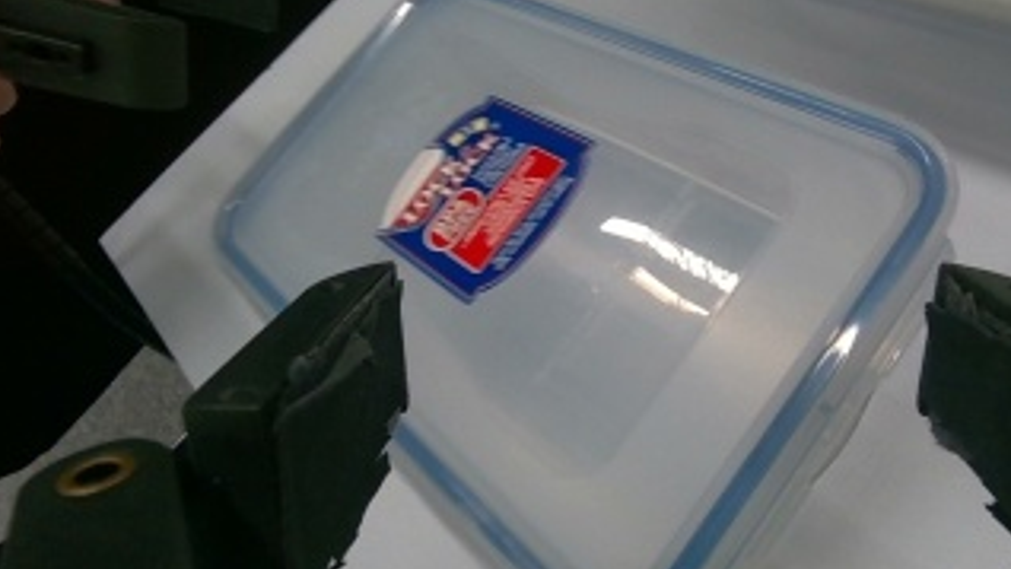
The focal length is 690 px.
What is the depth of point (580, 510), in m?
0.137
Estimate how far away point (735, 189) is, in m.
0.154
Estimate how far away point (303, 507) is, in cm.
6.7
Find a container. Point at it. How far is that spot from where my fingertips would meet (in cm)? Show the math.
Where the fingertips would meet: at (657, 303), depth ~ 11.2 cm
Container: at (656, 224), depth ~ 15.8 cm
Forward = object depth - fingertip depth = 15.8 - 11.2 = 4.6 cm
Right of the fingertips ~ 0.3 cm
Down from the fingertips ~ -1.5 cm
Distance = sqrt(forward**2 + right**2 + down**2) = sqrt(4.6**2 + 0.3**2 + (-1.5)**2) = 4.8 cm
